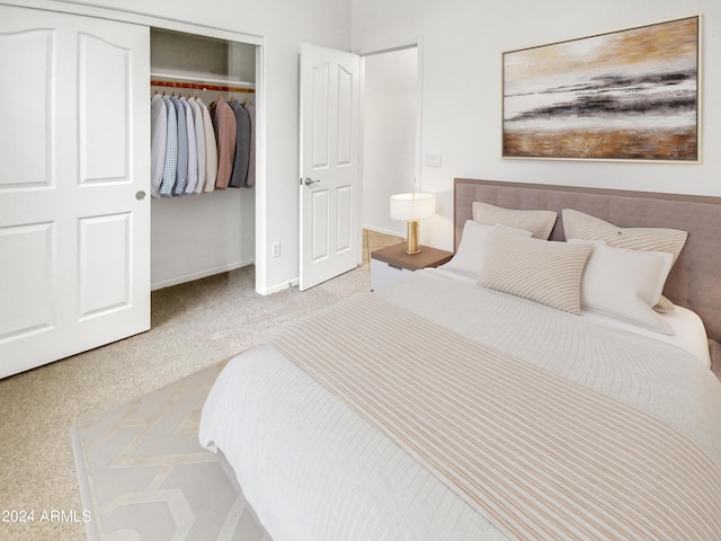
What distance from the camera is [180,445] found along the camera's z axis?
195 cm

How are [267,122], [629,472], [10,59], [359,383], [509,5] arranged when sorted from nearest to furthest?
1. [629,472]
2. [359,383]
3. [10,59]
4. [509,5]
5. [267,122]

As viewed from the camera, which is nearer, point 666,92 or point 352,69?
point 666,92

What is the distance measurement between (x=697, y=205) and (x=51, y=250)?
3.41 m

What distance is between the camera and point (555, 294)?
213 cm

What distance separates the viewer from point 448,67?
335cm

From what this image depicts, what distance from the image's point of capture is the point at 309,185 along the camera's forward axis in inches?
149

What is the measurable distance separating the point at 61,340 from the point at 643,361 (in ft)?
9.60

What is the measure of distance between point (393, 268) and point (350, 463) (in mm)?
2277

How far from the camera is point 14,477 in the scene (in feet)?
5.72

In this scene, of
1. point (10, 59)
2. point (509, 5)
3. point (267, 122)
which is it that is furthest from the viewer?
point (267, 122)

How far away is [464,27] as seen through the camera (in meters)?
3.21

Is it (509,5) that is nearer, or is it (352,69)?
(509,5)

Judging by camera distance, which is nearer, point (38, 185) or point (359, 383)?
point (359, 383)

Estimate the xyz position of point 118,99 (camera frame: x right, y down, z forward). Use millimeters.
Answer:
(-1422, -1005, 2682)

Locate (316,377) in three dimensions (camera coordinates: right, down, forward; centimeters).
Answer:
(-15, 36, 152)

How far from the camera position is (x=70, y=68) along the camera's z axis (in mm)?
2455

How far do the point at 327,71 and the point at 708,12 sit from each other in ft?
8.35

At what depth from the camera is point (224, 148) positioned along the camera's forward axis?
3699 millimetres

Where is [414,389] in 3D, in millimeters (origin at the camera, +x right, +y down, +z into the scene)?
(168, 373, 1430)

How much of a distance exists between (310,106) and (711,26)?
256 centimetres

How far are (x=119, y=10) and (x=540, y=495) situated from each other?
123 inches

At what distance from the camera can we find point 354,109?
4160 mm
